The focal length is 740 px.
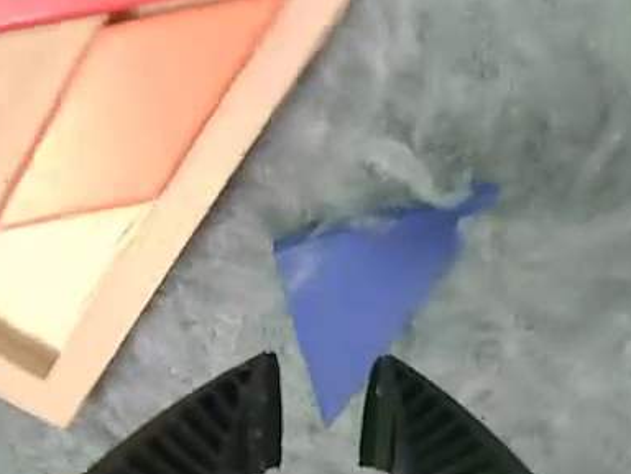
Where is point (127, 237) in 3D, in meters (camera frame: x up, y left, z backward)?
(0.000, 0.041, -0.165)

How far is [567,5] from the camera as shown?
0.152 meters

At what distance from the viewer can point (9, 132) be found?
148 millimetres

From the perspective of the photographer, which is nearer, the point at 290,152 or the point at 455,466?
the point at 455,466

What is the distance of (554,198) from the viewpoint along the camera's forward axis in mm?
166

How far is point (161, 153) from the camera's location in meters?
0.150

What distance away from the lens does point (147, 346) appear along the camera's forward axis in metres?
0.177

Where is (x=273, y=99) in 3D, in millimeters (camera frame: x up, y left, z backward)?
(27, 8, -147)

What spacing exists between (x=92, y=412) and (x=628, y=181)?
13.7cm

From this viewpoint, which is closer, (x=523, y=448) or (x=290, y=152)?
(x=290, y=152)

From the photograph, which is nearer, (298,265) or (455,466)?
(455,466)

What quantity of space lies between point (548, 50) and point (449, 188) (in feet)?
0.114

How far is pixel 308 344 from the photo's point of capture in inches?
6.80

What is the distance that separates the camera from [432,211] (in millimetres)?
165

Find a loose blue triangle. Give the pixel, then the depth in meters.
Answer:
(372,280), 0.168 meters

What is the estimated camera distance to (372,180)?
6.45 inches

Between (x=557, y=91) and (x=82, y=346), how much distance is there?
11.7 cm

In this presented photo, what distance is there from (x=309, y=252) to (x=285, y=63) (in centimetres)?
4.3
